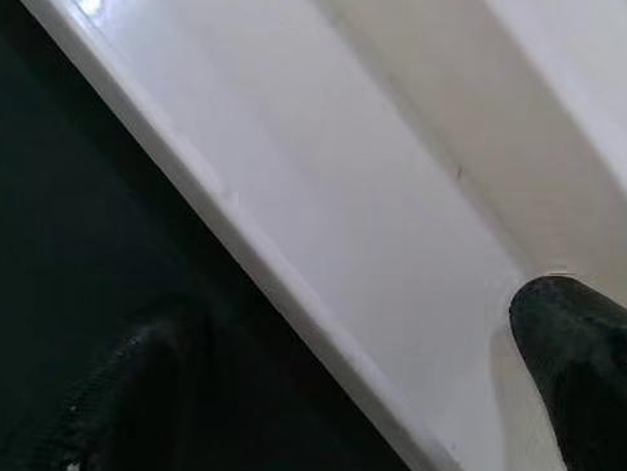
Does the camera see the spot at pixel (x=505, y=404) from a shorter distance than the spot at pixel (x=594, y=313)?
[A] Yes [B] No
B
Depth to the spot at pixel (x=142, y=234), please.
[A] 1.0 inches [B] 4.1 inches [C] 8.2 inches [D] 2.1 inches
B
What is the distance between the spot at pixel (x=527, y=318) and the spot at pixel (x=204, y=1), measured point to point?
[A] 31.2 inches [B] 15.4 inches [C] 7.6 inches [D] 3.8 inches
D
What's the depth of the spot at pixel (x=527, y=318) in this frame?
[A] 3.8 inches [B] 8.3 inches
A
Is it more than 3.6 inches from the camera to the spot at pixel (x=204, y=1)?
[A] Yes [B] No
A
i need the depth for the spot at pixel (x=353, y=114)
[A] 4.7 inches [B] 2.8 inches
A
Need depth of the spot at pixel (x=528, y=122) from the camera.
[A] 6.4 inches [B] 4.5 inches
B
